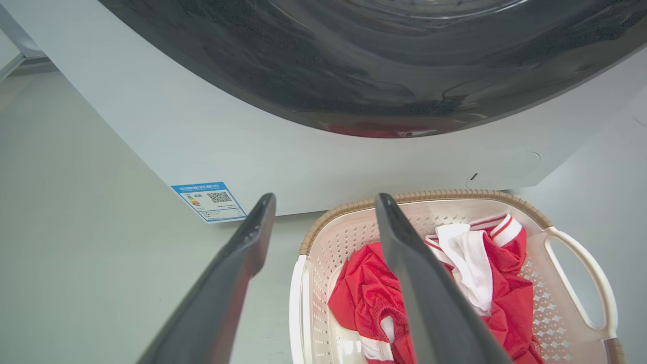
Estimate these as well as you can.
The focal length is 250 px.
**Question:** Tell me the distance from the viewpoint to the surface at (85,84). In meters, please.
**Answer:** 0.203 meters

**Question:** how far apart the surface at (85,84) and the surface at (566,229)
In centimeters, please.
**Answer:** 71.4 centimeters

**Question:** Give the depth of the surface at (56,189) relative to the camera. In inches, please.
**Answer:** 21.2 inches

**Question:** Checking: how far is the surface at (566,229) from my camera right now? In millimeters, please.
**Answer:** 431 millimeters

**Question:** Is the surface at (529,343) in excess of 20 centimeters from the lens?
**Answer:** yes

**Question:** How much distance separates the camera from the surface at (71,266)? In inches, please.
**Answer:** 17.3 inches

